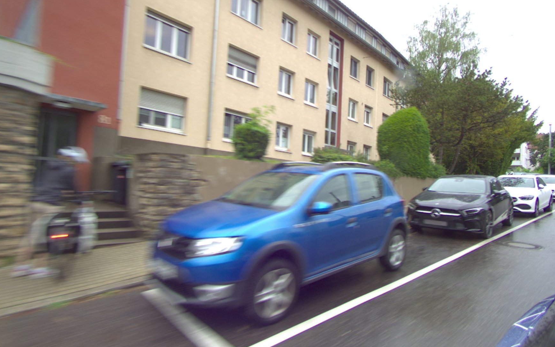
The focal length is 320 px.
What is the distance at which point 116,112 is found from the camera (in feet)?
34.2

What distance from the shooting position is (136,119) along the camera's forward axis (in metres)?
10.9

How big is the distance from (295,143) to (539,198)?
33.6 feet

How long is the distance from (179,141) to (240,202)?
909cm

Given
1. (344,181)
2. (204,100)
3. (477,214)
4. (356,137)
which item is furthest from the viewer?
(356,137)

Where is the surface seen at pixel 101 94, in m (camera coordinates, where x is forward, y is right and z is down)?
(8.70, -4.92, -2.12)

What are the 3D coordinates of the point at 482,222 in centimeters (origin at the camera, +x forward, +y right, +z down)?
(712, 449, 103)

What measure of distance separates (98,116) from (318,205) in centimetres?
721

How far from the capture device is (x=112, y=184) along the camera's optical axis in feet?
26.5

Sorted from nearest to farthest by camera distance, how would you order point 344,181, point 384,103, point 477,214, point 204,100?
point 344,181 < point 477,214 < point 204,100 < point 384,103

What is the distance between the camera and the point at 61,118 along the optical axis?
8252 mm

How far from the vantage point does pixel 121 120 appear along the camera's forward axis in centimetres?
1054

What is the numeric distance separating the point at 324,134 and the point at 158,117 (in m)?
10.0

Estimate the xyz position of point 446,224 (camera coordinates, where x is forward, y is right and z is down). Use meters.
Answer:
(7.40, 3.86, 1.13)

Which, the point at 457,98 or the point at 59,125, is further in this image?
the point at 457,98

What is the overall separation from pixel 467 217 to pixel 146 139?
32.7ft

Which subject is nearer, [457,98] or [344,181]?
[344,181]

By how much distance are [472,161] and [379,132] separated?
440 inches

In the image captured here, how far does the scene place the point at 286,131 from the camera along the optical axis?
17541mm

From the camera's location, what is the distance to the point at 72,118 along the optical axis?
841cm

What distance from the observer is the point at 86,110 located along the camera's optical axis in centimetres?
845

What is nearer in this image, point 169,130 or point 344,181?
point 344,181

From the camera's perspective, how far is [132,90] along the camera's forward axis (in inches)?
425
